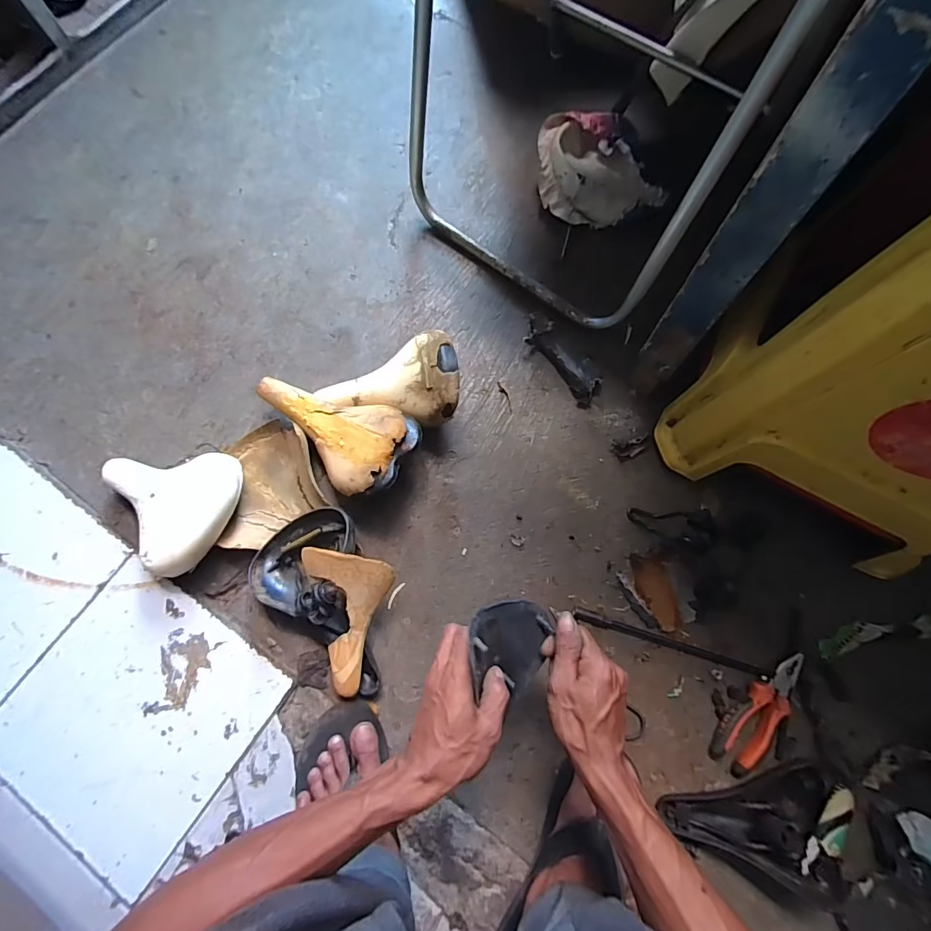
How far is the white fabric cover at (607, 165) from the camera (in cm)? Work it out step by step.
Edge pixels: (538, 194), (667, 194)
True size across the line of sight ~ 21.8 cm
Size in the image = 667 - 538 = 129 px
Focal length ~ 450 px
Depth = focal length * true size / size in the image = 450 * 21.8 / 129 = 76.0 cm
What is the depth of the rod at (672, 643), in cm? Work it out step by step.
Edge pixels: (572, 612), (771, 675)
True size across the line of sight ~ 27.4 cm
Size in the image = sqrt((771 - 572)**2 + (675 - 612)**2) = 209 px
Depth = focal length * true size / size in the image = 450 * 27.4 / 209 = 59.0 cm
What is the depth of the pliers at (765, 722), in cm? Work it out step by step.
Edge pixels: (798, 653), (716, 760)
True size across the line of sight ~ 16.9 cm
Size in the image = sqrt((798 - 716)**2 + (760 - 653)**2) = 135 px
Depth = focal length * true size / size in the image = 450 * 16.9 / 135 = 56.3 cm
